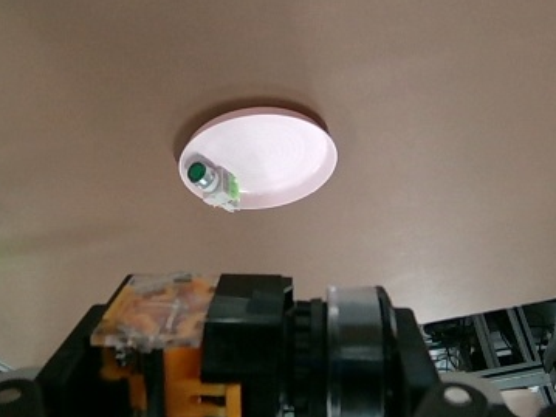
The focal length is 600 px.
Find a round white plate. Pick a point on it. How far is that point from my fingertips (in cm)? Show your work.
Where the fingertips would meet: pixel (250, 351), depth ~ 16.4 cm
Round white plate: pixel (278, 152), depth ~ 70.4 cm
Forward = object depth - fingertip depth = 70.4 - 16.4 = 54.0 cm
Right of the fingertips ~ -0.2 cm
Down from the fingertips ~ -2.9 cm
Straight-line distance = sqrt(forward**2 + right**2 + down**2) = sqrt(54.0**2 + (-0.2)**2 + (-2.9)**2) = 54.1 cm
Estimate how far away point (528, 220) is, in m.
0.92
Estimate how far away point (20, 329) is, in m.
1.01
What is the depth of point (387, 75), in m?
0.63
